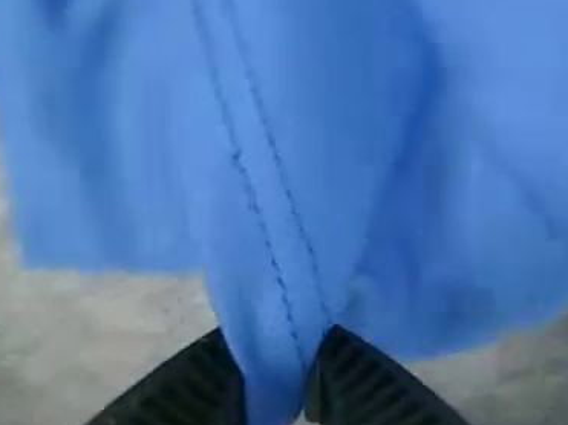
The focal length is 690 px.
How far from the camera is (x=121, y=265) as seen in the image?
235mm

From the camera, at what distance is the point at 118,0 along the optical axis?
0.192 m

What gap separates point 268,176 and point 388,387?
4.3 cm

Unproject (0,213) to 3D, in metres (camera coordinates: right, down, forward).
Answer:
(-0.091, 0.000, 0.232)

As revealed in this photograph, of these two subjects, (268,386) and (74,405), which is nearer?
(268,386)

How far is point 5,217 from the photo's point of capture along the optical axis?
0.763 ft

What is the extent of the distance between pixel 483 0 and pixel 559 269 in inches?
3.37

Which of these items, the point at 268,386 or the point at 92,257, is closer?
the point at 268,386

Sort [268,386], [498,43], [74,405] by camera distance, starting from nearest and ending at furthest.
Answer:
[268,386] < [498,43] < [74,405]

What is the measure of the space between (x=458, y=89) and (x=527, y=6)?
0.028 metres

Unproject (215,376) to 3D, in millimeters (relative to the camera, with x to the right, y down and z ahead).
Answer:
(-11, 27, 112)

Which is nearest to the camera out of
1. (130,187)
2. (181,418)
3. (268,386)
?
(181,418)

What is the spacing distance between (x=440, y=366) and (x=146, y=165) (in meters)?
0.131

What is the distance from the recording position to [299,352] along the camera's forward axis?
0.416 feet

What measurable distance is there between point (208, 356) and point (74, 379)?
0.159m

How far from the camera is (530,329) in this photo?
248mm

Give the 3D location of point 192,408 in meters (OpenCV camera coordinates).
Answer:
(-0.014, 0.029, 0.105)

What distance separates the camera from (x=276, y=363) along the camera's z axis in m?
0.125

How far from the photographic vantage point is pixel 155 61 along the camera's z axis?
19.6 cm

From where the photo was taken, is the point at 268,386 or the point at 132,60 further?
the point at 132,60

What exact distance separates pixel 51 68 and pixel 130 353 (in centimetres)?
10.7

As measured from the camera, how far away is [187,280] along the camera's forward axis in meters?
0.241

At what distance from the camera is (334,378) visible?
115mm
